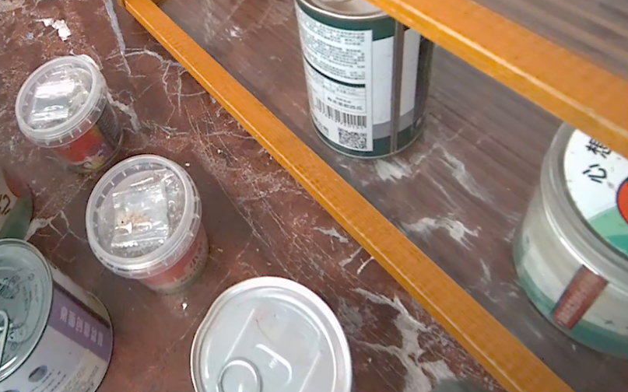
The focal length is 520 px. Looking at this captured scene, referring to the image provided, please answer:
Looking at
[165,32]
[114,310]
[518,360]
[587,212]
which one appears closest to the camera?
[587,212]

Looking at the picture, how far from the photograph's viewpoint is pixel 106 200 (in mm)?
309

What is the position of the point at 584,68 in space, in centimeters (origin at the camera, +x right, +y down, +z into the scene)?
(8.8, -4.2, 20.1)

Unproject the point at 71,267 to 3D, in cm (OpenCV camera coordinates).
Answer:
(-17.4, 5.0, 36.1)

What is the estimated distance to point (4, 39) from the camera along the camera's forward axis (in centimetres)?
47.1

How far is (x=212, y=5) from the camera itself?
453 millimetres

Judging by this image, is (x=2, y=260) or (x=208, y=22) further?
(x=208, y=22)

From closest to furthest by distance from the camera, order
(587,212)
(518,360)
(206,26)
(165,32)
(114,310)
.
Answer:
(587,212) → (518,360) → (114,310) → (165,32) → (206,26)

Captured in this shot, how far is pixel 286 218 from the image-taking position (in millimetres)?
364

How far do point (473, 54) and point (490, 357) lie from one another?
0.151 metres

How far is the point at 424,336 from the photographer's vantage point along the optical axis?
1.080 ft

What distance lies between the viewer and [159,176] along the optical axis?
31.3 cm

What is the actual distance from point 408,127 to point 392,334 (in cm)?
11.1

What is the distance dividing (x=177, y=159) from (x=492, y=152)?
0.696 ft

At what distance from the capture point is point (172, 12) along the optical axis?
455 mm

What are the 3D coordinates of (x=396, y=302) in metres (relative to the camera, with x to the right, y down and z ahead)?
(0.042, 0.054, 0.336)

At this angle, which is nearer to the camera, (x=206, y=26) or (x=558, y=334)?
(x=558, y=334)

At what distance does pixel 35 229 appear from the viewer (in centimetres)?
37.6

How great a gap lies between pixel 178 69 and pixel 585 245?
0.305m

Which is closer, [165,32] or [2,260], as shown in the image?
[2,260]

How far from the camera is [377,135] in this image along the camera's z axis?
0.335 meters

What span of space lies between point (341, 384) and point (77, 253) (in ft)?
0.693

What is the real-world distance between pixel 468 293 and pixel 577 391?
5.9 cm
